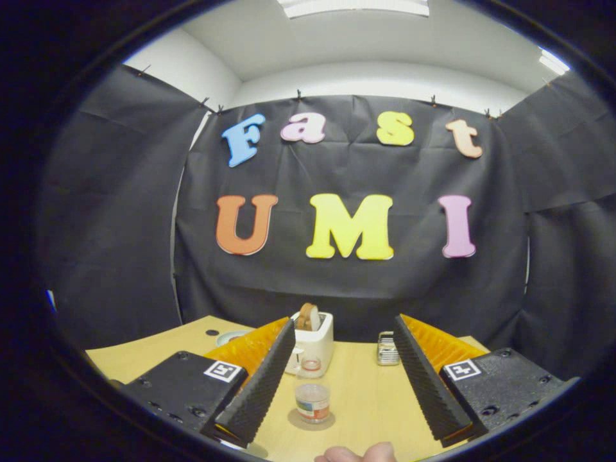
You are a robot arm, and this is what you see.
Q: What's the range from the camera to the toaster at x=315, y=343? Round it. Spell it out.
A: Forty-two centimetres
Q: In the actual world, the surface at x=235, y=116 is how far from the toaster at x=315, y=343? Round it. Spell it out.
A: One hundred fifty-three centimetres
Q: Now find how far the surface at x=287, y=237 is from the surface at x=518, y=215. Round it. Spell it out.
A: One hundred seven centimetres
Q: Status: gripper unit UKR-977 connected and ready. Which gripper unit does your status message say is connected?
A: UKR-977
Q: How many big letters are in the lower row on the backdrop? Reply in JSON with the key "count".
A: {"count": 3}
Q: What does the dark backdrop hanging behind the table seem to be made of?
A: Black fabric
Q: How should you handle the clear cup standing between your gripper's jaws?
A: Grip its sides gently, keeping it upright.
